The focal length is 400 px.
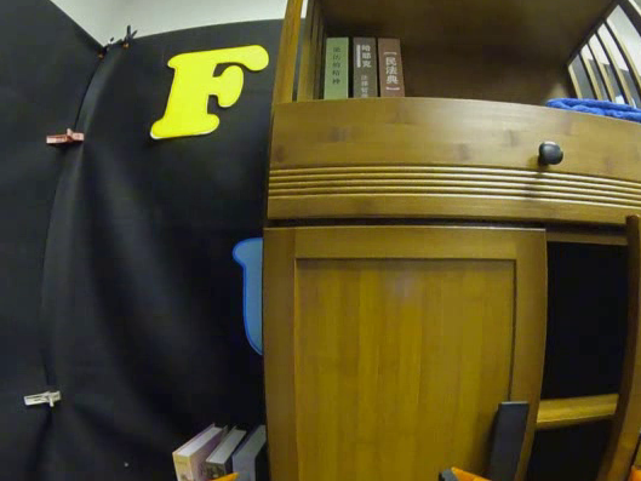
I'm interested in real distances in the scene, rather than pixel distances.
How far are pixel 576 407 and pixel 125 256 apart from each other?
0.94m

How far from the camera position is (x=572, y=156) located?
13.62 inches

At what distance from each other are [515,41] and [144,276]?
1.06m

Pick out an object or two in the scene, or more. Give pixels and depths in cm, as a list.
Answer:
- wooden shoe cabinet (492, 172): 36.1 cm
- shelf (577, 411): 32.8 cm
- blue cloth (601, 108): 42.1 cm
- drawer knob (549, 153): 33.3 cm

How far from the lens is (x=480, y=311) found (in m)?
0.34

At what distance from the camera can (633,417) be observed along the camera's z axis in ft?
0.79

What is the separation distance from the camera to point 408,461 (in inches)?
13.11

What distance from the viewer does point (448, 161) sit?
1.218 feet

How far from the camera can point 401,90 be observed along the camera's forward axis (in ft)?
2.08

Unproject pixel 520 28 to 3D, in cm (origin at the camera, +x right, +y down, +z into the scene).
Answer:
(41.8, -55.3, 65.1)

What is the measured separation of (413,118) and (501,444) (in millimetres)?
383

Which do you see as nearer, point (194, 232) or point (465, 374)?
point (465, 374)

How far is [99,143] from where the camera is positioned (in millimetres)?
894

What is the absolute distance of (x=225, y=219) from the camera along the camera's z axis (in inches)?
33.55

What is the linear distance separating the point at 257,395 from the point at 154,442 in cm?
33.5

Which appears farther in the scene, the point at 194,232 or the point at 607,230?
the point at 194,232

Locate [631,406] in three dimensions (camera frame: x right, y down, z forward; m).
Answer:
(0.293, 0.164, 0.243)
